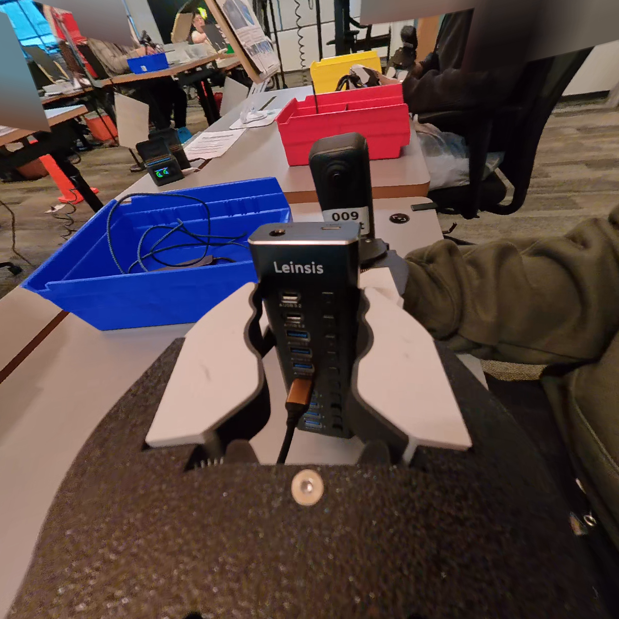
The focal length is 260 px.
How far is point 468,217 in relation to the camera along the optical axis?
91.9cm

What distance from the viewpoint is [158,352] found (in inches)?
13.31

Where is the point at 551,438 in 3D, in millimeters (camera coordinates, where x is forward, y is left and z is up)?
(244, -227, -121)

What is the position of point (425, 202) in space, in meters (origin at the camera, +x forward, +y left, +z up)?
(0.483, -0.216, 0.199)

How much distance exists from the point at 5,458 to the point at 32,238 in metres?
2.974

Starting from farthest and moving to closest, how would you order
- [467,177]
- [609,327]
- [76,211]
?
[76,211] > [467,177] > [609,327]

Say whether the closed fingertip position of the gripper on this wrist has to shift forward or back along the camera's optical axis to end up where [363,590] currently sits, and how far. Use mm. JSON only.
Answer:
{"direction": "back", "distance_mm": 105}

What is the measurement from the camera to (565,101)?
2.769 metres

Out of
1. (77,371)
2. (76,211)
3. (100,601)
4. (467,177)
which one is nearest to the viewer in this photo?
(100,601)

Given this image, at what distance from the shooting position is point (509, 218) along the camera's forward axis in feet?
5.142

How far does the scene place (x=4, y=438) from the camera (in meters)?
0.287

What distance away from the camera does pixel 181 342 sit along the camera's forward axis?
0.088m

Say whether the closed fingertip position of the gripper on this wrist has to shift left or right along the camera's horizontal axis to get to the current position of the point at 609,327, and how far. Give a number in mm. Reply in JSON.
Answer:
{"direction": "right", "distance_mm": 269}

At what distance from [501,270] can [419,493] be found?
0.277 m

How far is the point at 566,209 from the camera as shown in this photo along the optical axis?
5.101 feet

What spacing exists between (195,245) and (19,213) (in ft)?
12.054

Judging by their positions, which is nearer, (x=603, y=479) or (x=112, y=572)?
(x=112, y=572)

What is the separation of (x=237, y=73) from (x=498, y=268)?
15.289 ft

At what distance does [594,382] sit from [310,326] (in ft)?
0.817

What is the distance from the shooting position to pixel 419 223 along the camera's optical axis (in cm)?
44.6

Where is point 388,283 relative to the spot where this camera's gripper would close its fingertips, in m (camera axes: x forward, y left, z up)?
(0.035, -0.054, 0.007)

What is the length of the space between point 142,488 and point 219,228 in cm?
46.0

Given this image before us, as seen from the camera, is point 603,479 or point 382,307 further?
point 603,479

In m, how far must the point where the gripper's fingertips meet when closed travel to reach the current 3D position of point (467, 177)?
0.954

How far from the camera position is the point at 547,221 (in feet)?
4.927

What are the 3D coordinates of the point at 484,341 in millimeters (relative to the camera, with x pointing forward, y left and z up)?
(253, -171, -31)
